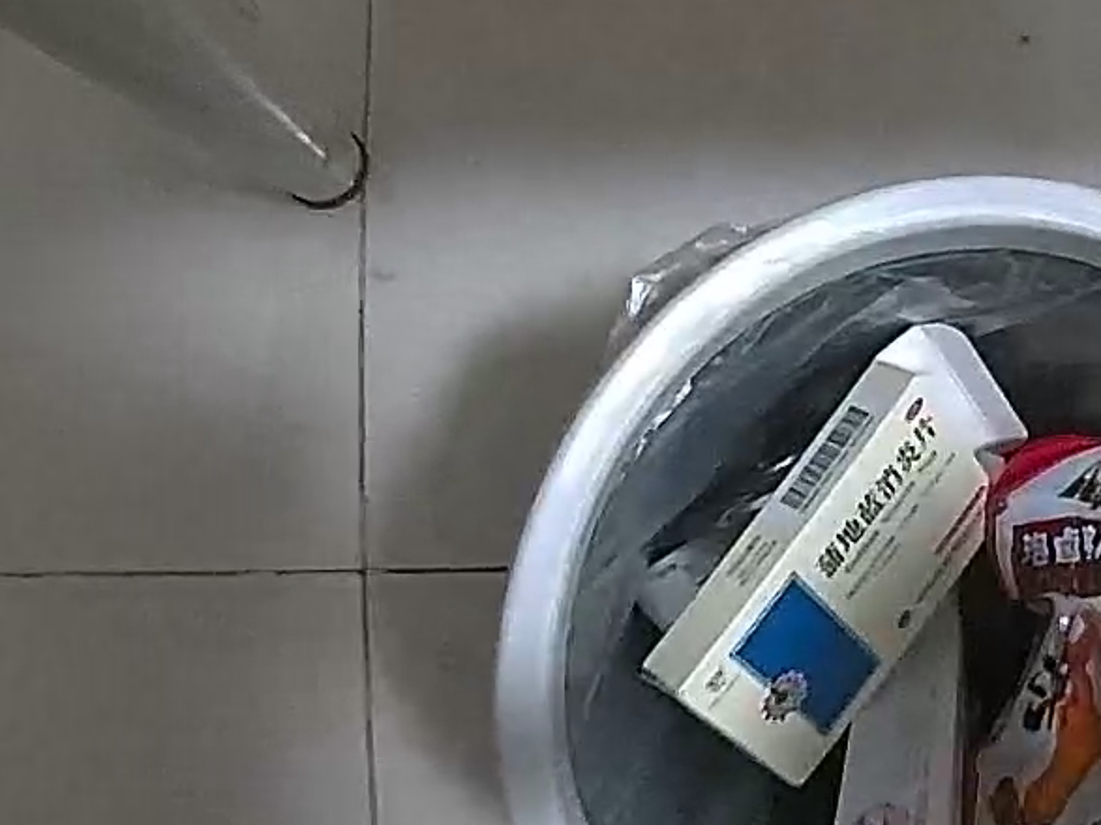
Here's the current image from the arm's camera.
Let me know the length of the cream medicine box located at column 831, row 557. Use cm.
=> Approximately 13.7 centimeters.
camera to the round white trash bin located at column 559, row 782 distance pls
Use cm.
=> That's 26.4 centimeters.
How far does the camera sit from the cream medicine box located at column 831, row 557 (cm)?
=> Maybe 32.7 centimeters.
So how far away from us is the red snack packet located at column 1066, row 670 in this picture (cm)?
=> Roughly 36.9 centimeters from the viewpoint.
